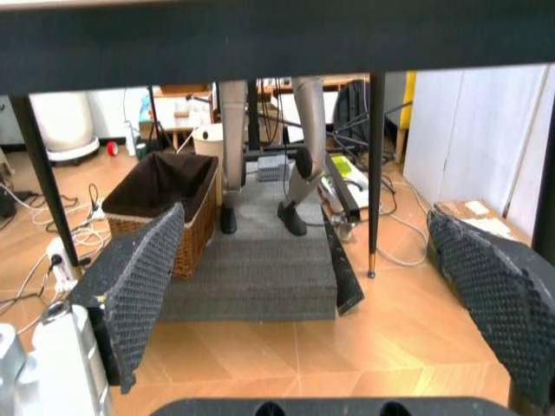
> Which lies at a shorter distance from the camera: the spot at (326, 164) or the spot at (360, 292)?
The spot at (360, 292).
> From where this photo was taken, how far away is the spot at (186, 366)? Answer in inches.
36.8 inches.
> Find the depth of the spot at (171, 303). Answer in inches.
41.4 inches.
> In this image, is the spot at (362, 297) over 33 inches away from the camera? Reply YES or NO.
YES.
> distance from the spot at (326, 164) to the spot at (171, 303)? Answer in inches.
45.8 inches.
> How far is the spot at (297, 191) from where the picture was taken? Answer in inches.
46.0 inches.
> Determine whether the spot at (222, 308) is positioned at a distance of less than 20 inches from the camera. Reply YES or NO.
NO.
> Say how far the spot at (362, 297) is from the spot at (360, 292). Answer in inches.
0.7 inches.
